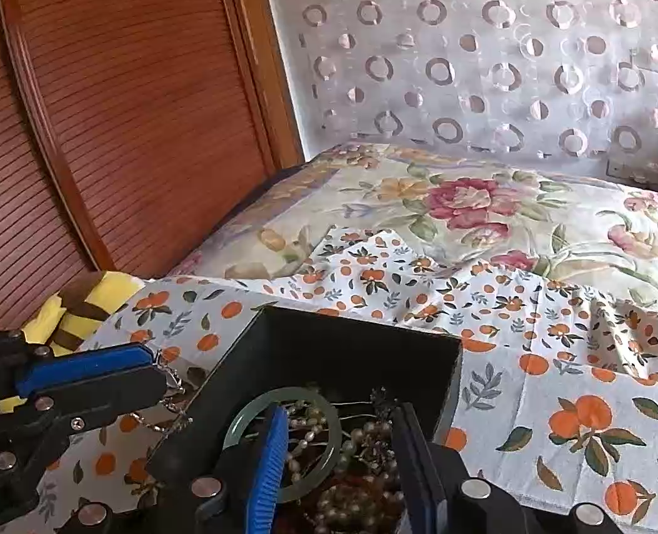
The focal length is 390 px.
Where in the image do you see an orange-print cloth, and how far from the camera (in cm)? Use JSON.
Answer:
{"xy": [624, 461], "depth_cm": 15.0}

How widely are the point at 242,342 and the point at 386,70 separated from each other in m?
1.97

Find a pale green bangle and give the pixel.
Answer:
[243,418]

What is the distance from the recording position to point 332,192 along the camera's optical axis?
1.11 m

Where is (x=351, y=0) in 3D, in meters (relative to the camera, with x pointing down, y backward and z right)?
(-1.409, -1.660, 0.102)

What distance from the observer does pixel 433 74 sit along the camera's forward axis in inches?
67.88

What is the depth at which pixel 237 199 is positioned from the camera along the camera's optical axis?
1.23 meters

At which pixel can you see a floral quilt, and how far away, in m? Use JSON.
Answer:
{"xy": [468, 199], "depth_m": 1.004}

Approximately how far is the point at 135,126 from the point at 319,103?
4.801 ft

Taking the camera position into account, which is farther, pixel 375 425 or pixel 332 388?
pixel 332 388

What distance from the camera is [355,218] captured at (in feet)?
3.28

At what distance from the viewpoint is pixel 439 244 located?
856 millimetres

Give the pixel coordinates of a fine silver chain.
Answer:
(172, 393)

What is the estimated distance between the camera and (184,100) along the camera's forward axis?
0.97 metres

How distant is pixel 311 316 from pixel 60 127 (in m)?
0.82

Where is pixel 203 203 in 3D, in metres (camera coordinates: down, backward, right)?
(-0.195, -1.100, -0.372)

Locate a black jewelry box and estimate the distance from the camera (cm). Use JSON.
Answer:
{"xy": [362, 355], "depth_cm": 21.8}

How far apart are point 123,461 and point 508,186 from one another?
111.1 centimetres

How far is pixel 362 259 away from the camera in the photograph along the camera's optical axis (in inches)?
31.75

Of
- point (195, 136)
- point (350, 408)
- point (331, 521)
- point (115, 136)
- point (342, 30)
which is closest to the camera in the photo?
point (331, 521)

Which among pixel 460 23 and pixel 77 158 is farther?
pixel 460 23

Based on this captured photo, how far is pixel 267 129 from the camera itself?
4.232ft
